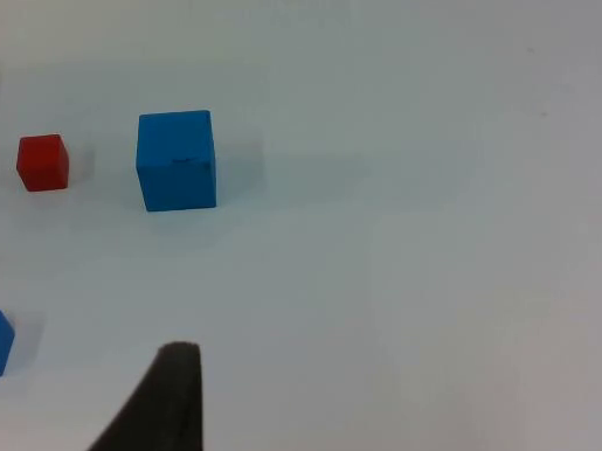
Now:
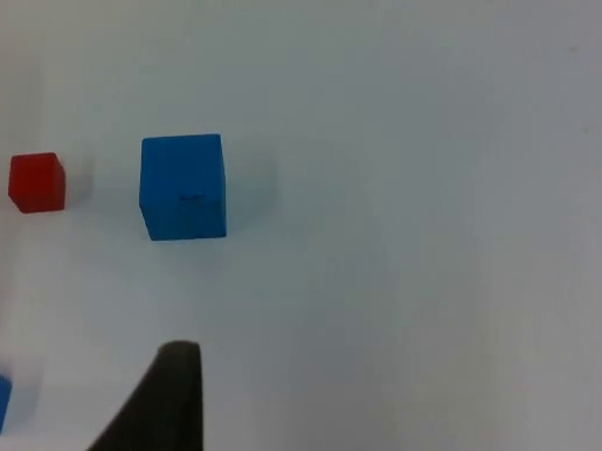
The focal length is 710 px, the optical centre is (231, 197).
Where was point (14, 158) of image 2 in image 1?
[22, 139]
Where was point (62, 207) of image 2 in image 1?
[65, 186]
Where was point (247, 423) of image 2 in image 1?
[235, 361]
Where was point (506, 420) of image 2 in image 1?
[480, 352]
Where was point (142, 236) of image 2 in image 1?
[138, 208]
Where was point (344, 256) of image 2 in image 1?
[325, 220]
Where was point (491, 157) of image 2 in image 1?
[459, 136]
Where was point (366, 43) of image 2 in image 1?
[343, 50]
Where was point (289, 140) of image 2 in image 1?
[274, 128]
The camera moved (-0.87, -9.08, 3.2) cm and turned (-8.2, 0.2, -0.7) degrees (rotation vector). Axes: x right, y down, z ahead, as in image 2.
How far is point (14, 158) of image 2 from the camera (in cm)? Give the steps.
Match in image 1: (22, 139)
Lens distortion: small
With the camera's turn undone = (22, 139) rotated by (8.2, -0.2, 0.7) degrees = (16, 32)
Disparity in y = 32 - 158 = -126 px
Pixels from centre = 32 - 197 = -165 px
Depth = (focal length × move down - pixels from centre × move ahead) / disparity = (710 × (-9.08) - (-165) × 3.2) / (-126) = (-6446.8 - (-528)) / (-126) = -5918.8 / (-126) = 47.0 cm
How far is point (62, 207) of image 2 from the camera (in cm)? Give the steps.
Match in image 1: (65, 186)
Lens distortion: small
With the camera's turn undone = (65, 186) rotated by (8.2, -0.2, 0.7) degrees = (61, 81)
Disparity in y = 81 - 207 = -126 px
Pixels from centre = 81 - 197 = -116 px
Depth = (focal length × move down - pixels from centre × move ahead) / disparity = (710 × (-9.08) - (-116) × 3.2) / (-126) = (-6446.8 - (-371.2)) / (-126) = -6075.6 / (-126) = 48.2 cm
